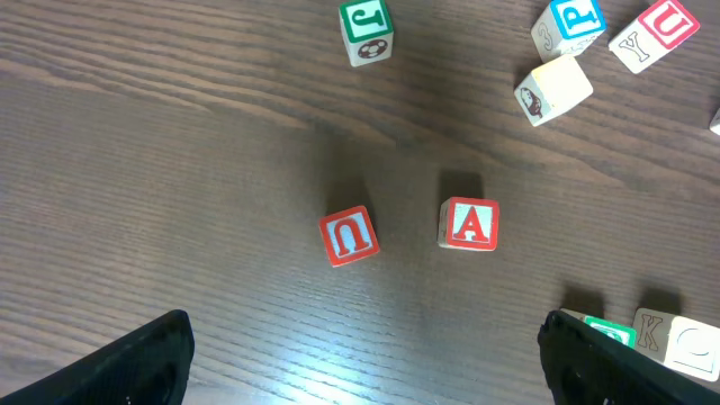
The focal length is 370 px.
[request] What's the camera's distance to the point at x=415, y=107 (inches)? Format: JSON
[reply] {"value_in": 10.2}
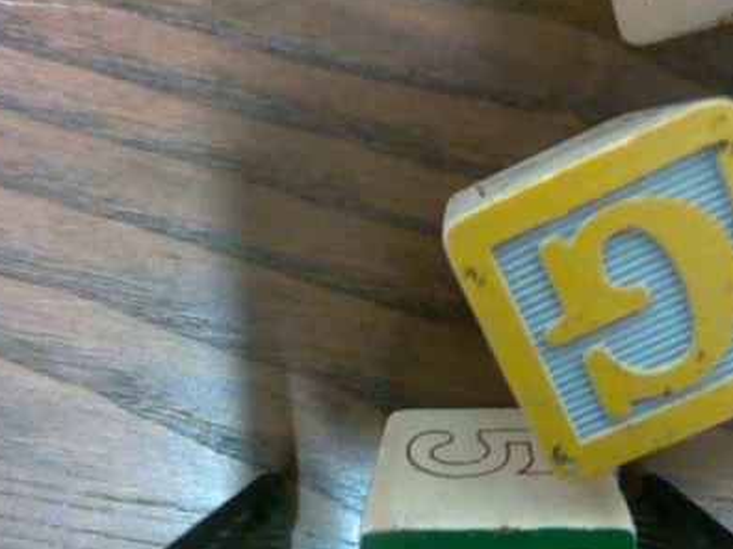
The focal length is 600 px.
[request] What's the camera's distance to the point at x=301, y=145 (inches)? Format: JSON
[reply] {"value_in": 3.4}
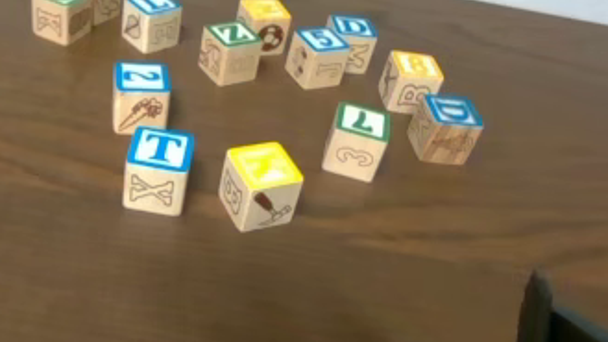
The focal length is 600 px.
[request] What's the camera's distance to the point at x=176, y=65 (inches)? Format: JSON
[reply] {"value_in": 15.5}
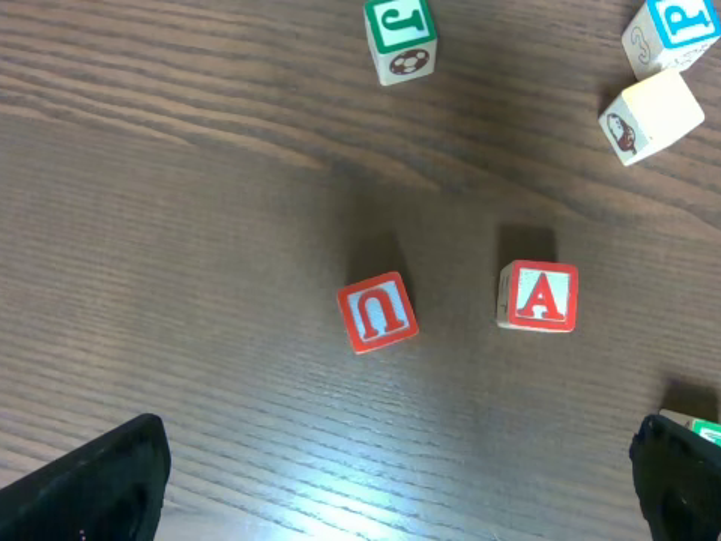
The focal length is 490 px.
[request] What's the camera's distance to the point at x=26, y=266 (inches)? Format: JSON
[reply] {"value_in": 10.6}
